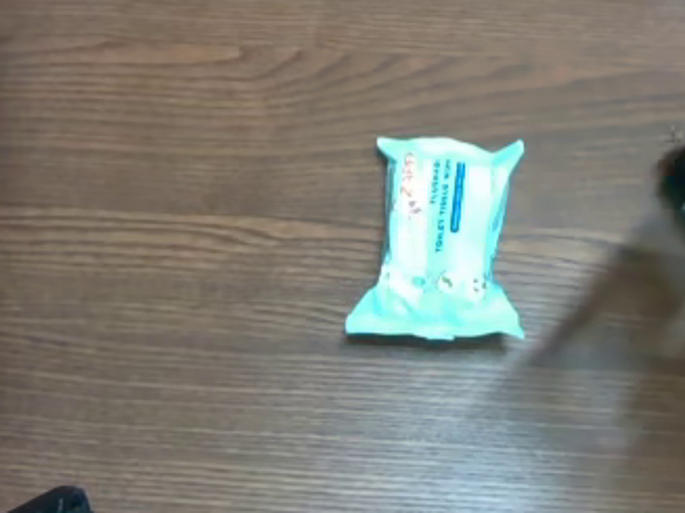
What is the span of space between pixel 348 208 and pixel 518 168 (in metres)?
0.102

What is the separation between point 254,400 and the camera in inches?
13.80

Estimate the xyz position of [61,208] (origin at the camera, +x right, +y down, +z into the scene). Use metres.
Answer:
(-0.156, -0.027, 0.412)

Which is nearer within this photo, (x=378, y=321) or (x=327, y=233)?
(x=378, y=321)

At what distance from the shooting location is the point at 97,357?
370 mm

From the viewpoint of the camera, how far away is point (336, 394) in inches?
13.68

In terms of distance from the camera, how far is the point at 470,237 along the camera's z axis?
1.134 feet

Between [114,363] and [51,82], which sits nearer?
[114,363]

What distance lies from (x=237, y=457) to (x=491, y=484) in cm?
12.4

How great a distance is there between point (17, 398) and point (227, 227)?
0.136 meters

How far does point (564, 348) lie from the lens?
0.344m

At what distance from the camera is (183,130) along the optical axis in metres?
0.429

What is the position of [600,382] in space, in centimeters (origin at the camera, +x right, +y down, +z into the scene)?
(13.3, 6.5, 33.4)

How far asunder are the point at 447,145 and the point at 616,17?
16.4cm

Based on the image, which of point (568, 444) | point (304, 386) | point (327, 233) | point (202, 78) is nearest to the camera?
point (568, 444)

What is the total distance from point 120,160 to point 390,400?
0.216 metres

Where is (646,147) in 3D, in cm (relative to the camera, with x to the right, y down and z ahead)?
(18.4, -6.7, 39.3)

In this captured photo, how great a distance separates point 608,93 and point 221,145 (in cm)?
24.0

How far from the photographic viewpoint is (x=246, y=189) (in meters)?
0.406

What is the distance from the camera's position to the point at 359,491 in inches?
12.81

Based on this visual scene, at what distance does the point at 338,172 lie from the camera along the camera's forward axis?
40.5 centimetres

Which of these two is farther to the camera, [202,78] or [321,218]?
[202,78]

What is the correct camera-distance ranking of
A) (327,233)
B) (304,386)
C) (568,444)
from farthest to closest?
1. (327,233)
2. (304,386)
3. (568,444)
